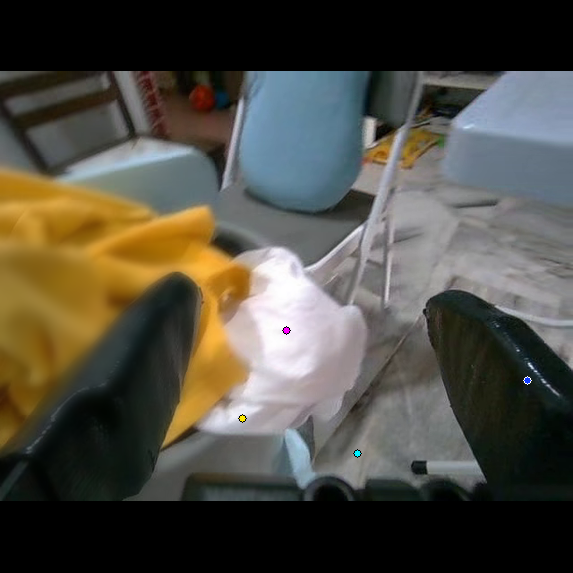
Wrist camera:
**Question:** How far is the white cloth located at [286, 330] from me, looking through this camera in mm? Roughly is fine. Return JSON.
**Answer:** {"estimate_mm": 296}

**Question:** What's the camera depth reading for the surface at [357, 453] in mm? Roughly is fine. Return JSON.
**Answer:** {"estimate_mm": 827}

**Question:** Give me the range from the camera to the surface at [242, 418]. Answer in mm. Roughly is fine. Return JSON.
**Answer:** {"estimate_mm": 249}

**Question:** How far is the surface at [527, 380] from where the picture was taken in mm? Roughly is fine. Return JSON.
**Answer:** {"estimate_mm": 65}

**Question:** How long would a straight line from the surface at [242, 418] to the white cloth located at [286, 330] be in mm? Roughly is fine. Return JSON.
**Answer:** {"estimate_mm": 78}

